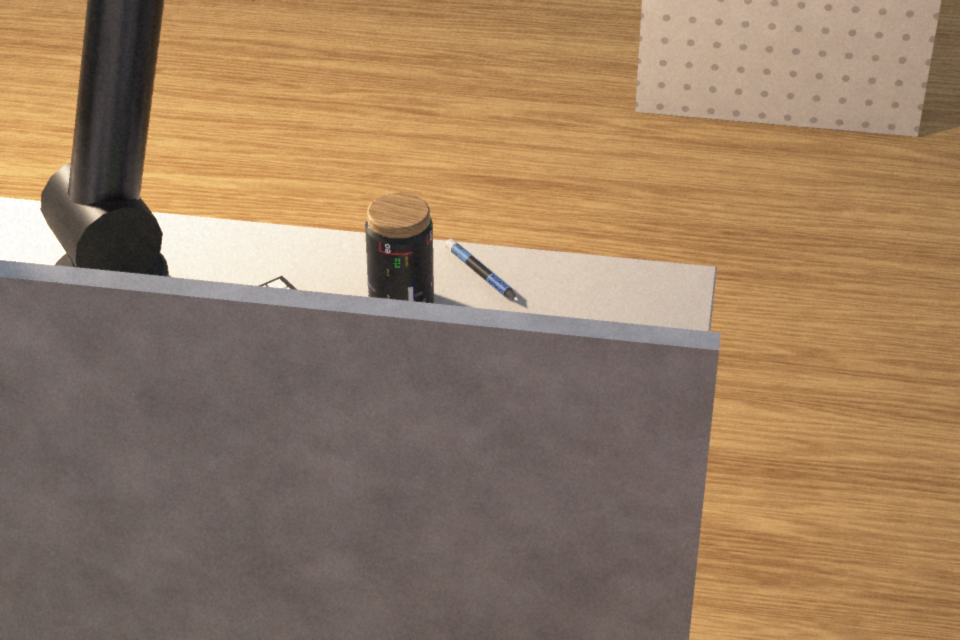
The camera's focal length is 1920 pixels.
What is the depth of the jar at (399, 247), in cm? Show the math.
Real span ≈ 7.2 cm
Opposite edges: (366, 249), (432, 247)
Apparent span = √((432 − 366)² + (249 − 247)²) = 66 px
Distance = focal length × real span ÷ apparent span = 1920 × 7.2 ÷ 66 = 209.5 cm
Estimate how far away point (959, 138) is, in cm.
365.9
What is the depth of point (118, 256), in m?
2.094
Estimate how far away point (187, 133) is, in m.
3.669
